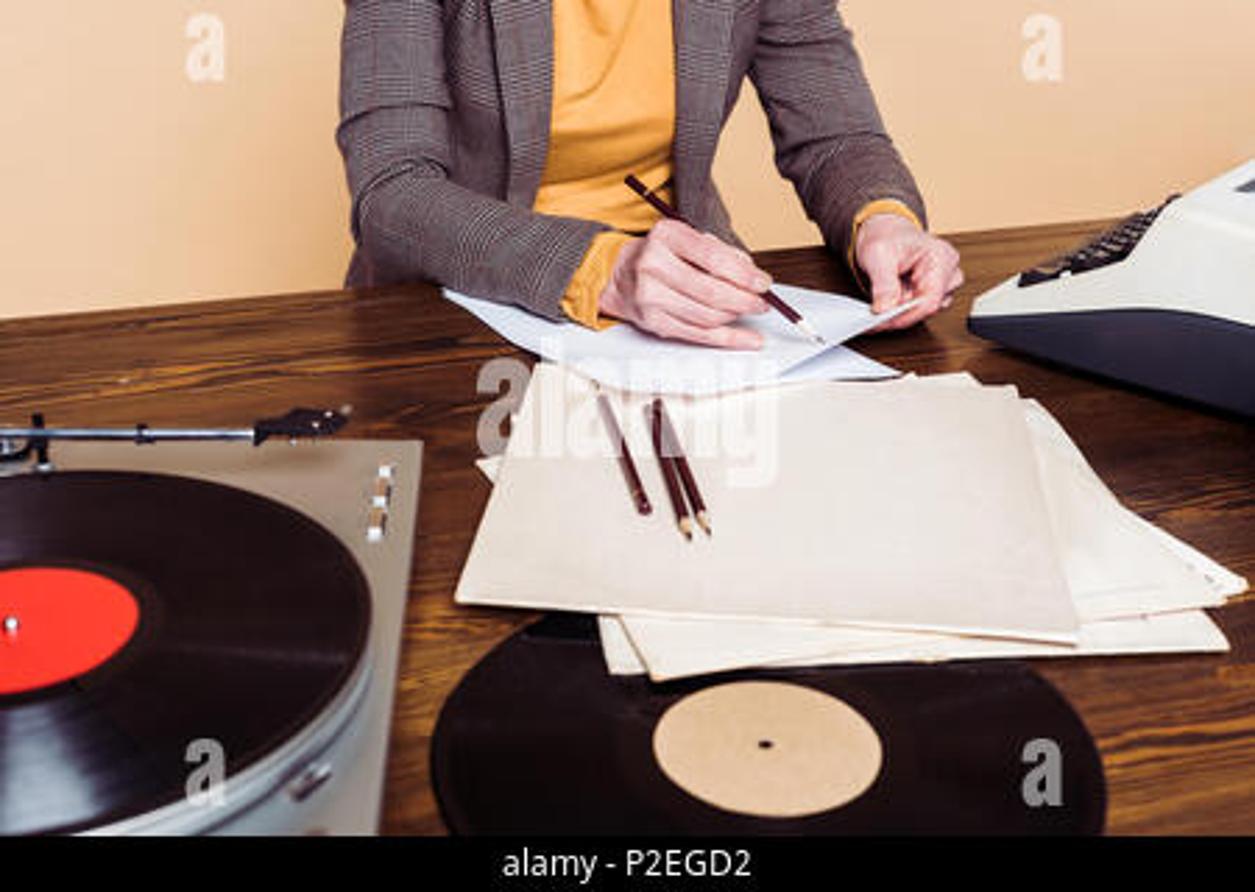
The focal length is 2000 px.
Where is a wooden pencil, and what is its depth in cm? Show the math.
Pixel: (765, 296)
Endpoints: (628, 177), (824, 341)
Size in pixels = √((824 − 628)² + (341 − 177)²) = 256 px
Physical size ≈ 17.1 cm
Depth = focal length × physical size / size in pixels = 2000 × 17.1 / 256 = 133.6 cm
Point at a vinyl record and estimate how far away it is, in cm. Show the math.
Pixel: (757, 748)
Endpoints: (433, 742), (1097, 759)
Size in pixels = √((1097 − 433)² + (759 − 742)²) = 664 px
Physical size ≈ 29.5 cm
Depth = focal length × physical size / size in pixels = 2000 × 29.5 / 664 = 88.9 cm
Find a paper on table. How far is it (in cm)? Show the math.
Pixel: (787, 519)
Endpoints: (486, 514), (1044, 519)
Size in pixels = √((1044 − 486)² + (519 − 514)²) = 558 px
Physical size ≈ 29.4 cm
Depth = focal length × physical size / size in pixels = 2000 × 29.4 / 558 = 105.4 cm
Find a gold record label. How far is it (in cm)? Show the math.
Pixel: (768, 748)
Endpoints: (653, 740), (879, 759)
Size in pixels = √((879 − 653)² + (759 − 740)²) = 227 px
Physical size ≈ 10.1 cm
Depth = focal length × physical size / size in pixels = 2000 × 10.1 / 227 = 89.0 cm
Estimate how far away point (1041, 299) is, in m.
1.304
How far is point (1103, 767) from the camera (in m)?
0.891
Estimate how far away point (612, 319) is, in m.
1.391
